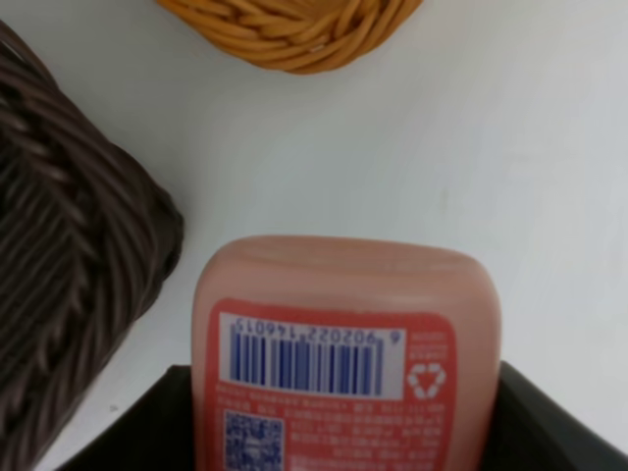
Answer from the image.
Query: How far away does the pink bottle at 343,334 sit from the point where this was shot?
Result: About 0.092 m
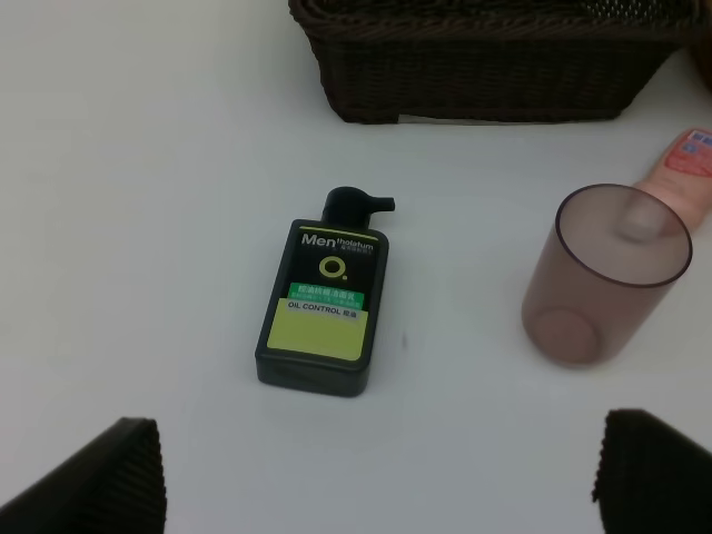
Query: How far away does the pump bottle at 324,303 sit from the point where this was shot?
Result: About 0.386 m
